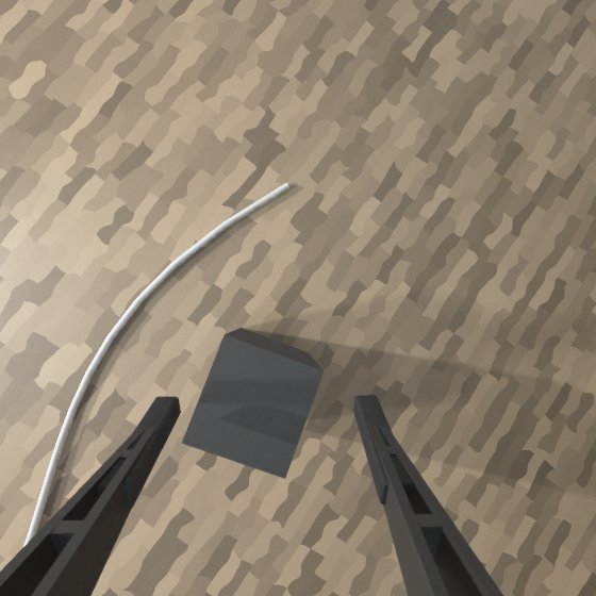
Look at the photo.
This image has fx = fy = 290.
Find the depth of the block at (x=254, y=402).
roughly 134 millimeters

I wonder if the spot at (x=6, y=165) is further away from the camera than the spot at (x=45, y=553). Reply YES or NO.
YES

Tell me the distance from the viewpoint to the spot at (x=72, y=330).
roughly 191 millimeters

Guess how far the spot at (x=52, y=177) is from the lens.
roughly 196 millimeters

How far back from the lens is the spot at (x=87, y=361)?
roughly 191 millimeters

